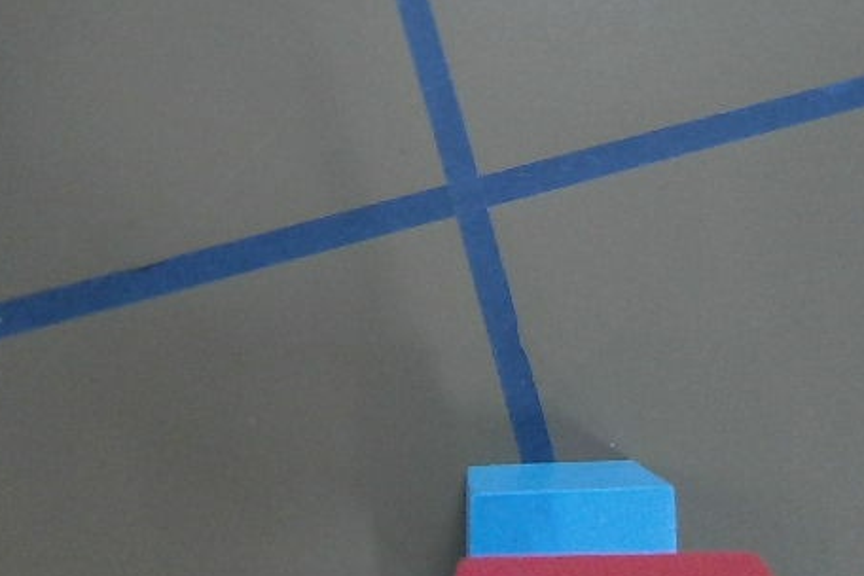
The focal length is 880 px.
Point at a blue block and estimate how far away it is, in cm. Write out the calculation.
Position in the image: (554, 506)
Opposite edges: (468, 509), (672, 506)
Apparent span = √((672 - 468)² + (509 - 506)²) = 204 px
True span ≈ 4.8 cm
Depth = focal length × true span / apparent span = 880 × 4.8 / 204 = 20.7 cm
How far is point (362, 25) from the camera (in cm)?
27.7
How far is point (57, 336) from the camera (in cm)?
25.2
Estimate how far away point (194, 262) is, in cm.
26.0
